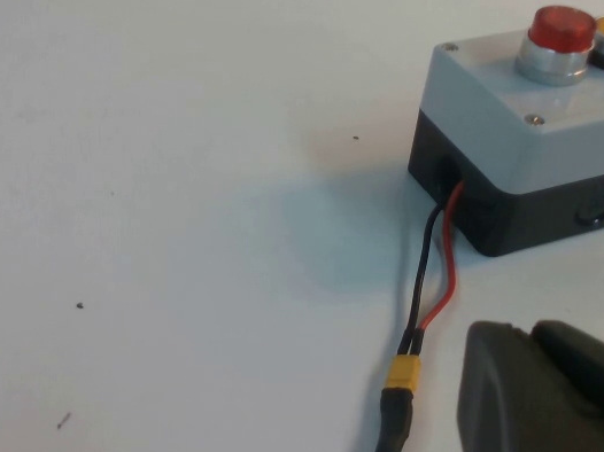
direct distance the yellow connector seen at column 402, row 376–the red button seen at column 559, row 32 (centimeters): 14.3
width of the yellow connector in scene (centimeters): 1.0
camera range to the yellow connector (centimeters): 25.5
the red button observed depth (centimeters): 26.7
